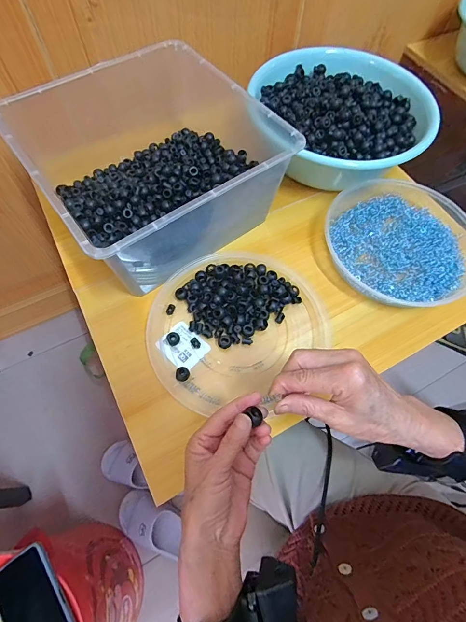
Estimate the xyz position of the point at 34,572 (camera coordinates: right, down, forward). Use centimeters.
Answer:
(-27.3, 35.8, 45.2)

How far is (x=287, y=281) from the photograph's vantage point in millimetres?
477

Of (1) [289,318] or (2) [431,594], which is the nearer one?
(2) [431,594]

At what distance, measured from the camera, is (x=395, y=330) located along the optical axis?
48.0cm

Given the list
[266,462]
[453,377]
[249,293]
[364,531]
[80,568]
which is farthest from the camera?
[453,377]

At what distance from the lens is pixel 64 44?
47.9 centimetres

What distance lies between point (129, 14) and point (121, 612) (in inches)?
37.64

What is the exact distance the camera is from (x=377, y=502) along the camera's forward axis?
1.281ft

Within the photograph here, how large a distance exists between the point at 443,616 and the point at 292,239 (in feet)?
1.520

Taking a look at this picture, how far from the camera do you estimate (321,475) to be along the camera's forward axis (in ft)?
1.346

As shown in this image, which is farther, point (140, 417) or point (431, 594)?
point (140, 417)

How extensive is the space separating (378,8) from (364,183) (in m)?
0.428

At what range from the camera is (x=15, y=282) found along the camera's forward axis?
827mm

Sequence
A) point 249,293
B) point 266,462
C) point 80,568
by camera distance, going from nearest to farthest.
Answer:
point 266,462, point 249,293, point 80,568

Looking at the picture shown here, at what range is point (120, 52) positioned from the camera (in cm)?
51.7

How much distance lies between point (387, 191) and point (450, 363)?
0.641 meters

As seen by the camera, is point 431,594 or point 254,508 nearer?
point 431,594

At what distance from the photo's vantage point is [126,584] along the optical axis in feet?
1.999

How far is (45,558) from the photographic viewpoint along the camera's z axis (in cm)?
44.8

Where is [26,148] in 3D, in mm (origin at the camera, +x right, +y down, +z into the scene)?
(-355, -279, 566)

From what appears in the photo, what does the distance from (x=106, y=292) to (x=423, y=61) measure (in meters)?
0.881

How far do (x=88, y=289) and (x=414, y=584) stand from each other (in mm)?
469

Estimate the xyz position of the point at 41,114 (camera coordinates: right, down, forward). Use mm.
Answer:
(-321, -328, 551)
